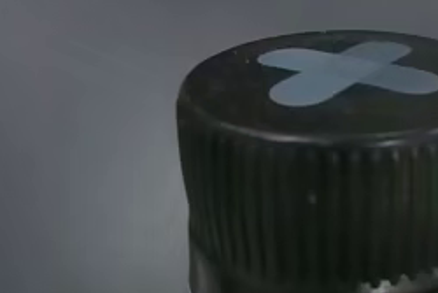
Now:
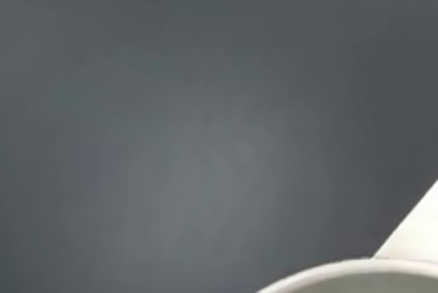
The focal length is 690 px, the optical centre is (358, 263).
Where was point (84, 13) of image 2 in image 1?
out of view
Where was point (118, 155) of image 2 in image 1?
[138, 126]
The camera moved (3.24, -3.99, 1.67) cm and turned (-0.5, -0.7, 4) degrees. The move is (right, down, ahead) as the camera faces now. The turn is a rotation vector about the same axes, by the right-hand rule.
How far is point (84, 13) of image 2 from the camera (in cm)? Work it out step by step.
Match in image 1: out of view, so can't triangulate
Depth by eye: about 131.0 cm
